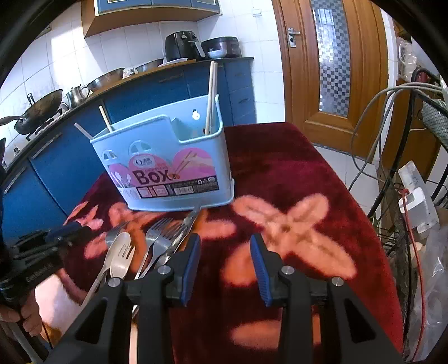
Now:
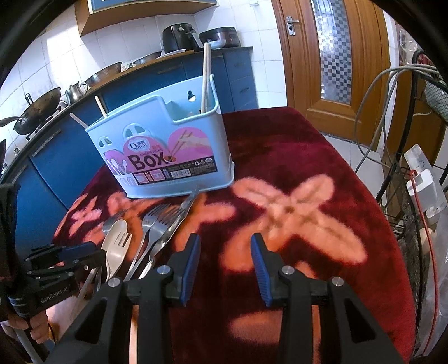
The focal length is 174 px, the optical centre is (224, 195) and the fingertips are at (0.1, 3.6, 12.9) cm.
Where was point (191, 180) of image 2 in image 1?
[193, 197]
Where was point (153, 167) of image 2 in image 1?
[157, 183]
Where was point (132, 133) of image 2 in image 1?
[137, 150]
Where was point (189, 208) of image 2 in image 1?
[192, 224]
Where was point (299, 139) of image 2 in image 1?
[296, 157]
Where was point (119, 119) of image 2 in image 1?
[125, 135]
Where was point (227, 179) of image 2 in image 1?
[227, 196]
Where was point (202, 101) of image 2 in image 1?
[206, 121]
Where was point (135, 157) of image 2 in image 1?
[140, 173]
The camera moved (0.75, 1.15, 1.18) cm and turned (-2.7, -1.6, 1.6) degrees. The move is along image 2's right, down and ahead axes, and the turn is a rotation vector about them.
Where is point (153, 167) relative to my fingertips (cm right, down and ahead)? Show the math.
In image 1: (157, 183)
Lens distortion: too large to triangulate
Depth by eye ~ 20.3 cm
Right of the camera ~ -8.9 cm
Down from the camera ~ -3.5 cm
Offset = (right, down, depth) - fingertips = (-8.9, -3.5, 20.3) - (0.1, 3.6, 12.9) = (-9.0, -7.1, 7.4) cm
Between the fingers? no
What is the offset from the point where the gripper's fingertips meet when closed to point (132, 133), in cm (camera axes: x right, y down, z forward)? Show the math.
In image 1: (137, 150)
Lens distortion: too large to triangulate
Depth by eye ~ 16.9 cm
Right of the camera ~ -10.5 cm
Down from the camera ~ -7.0 cm
Offset = (right, down, depth) - fingertips = (-10.5, -7.0, 16.9) - (0.1, 3.6, 12.9) = (-10.6, -10.6, 4.0) cm
Between the fingers? no
